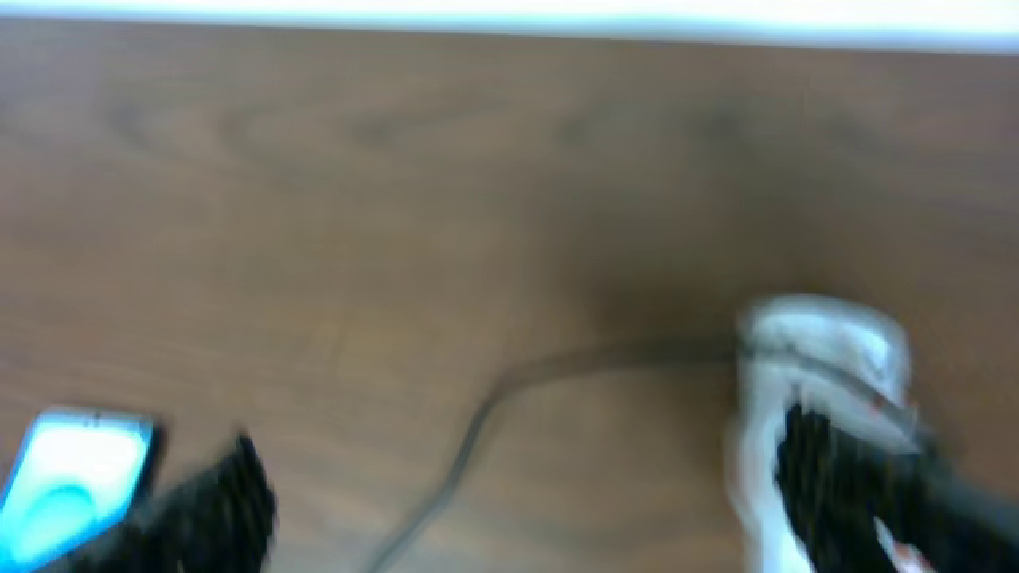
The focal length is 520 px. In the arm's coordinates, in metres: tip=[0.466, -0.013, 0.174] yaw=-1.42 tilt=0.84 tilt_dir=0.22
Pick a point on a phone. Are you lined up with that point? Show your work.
Phone: at (89, 454)
Spot straight below the gripper: (530, 496)
Gap right in the image ≈ -0.234 m
Gap up in the image ≈ 0.018 m
Image right, in the arm's axes = (cos(yaw), sin(yaw)) = (cos(-1.42), sin(-1.42)) = (0.150, -0.989)
Image up, in the arm's axes = (-sin(yaw), cos(yaw)) = (0.989, 0.150)
Move = gap right * image right + gap up * image up = -0.234 * (0.150, -0.989) + 0.018 * (0.989, 0.150) = (-0.017, 0.234) m
New position = tip + move = (0.466, -0.013) + (-0.017, 0.234) = (0.449, 0.221) m
Distance to move = sqrt((-0.017)^2 + 0.234^2) = 0.235 m
Lined up (within 0.02 m)? 0.235 >= 0.02, so no
